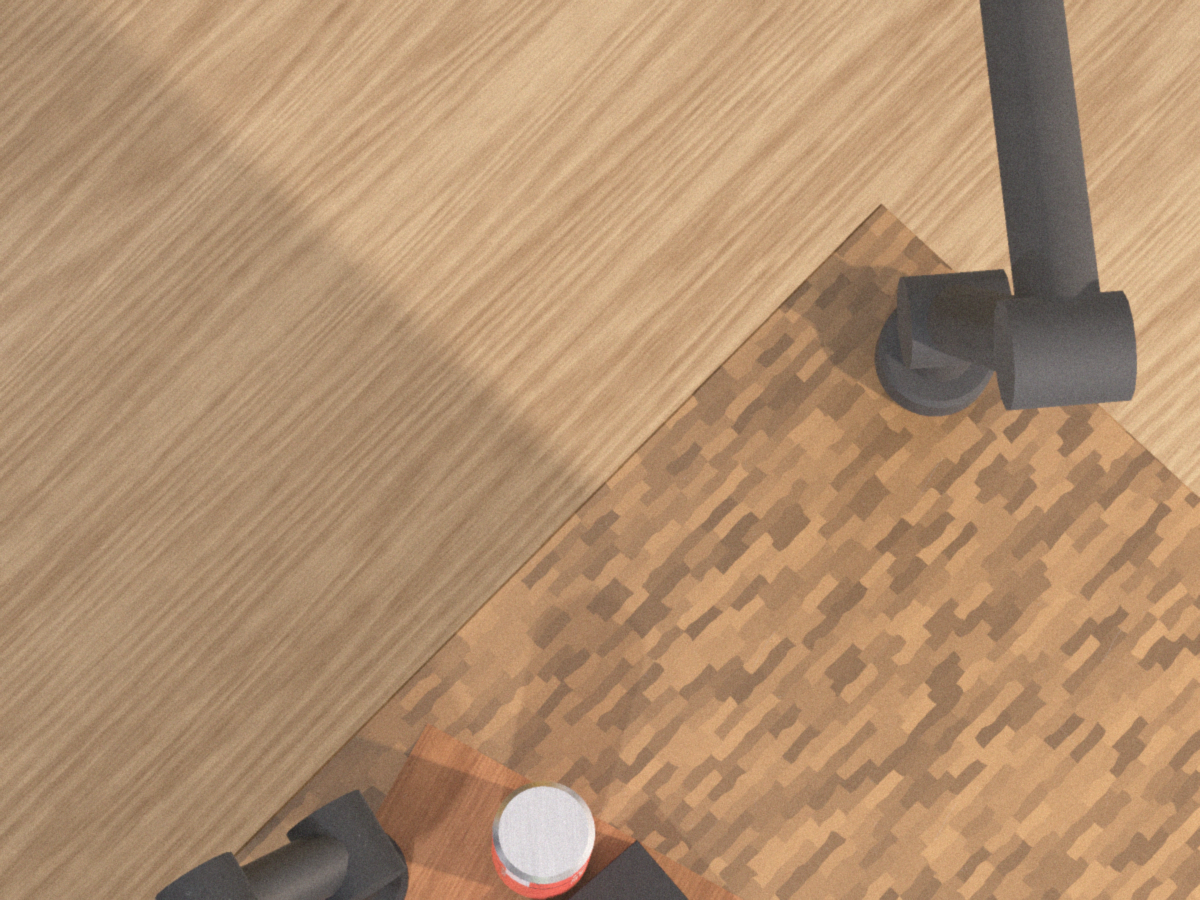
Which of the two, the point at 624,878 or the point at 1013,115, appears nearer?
the point at 1013,115

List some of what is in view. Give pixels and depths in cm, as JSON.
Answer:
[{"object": "can", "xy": [542, 839], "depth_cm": 214.9}]

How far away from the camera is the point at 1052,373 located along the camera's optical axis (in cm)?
184.5

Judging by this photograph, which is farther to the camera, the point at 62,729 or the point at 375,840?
the point at 62,729

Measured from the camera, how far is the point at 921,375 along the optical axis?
2.312m

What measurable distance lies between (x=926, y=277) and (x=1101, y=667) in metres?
0.305

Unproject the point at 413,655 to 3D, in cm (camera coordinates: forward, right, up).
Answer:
(312.3, -17.4, -19.1)

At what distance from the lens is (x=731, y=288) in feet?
10.530

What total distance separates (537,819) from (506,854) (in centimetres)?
3.0

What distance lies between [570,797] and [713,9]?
4.255ft

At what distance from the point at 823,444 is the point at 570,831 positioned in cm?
35.6

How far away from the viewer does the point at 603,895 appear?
223.4 centimetres

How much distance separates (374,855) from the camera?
204.8 cm

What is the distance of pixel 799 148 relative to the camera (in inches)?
127.64

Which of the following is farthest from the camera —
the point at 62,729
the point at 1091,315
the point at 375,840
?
the point at 62,729

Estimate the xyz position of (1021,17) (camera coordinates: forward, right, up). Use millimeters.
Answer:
(1911, 240, 246)

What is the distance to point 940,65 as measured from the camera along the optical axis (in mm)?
3265

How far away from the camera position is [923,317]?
2209mm
